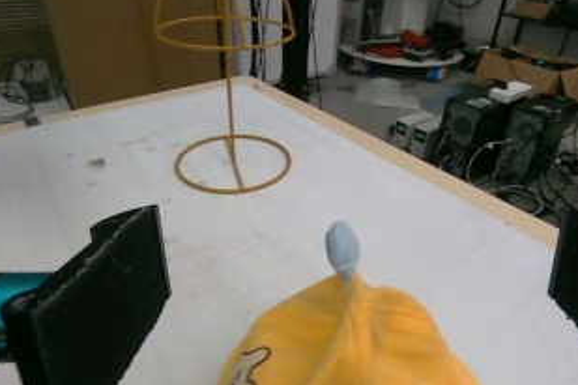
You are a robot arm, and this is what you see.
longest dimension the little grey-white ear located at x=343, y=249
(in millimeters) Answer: 31
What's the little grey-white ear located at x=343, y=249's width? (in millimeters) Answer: 19
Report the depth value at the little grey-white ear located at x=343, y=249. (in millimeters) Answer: 237
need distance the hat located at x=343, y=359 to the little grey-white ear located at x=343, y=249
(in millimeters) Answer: 69
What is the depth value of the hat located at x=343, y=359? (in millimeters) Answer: 183
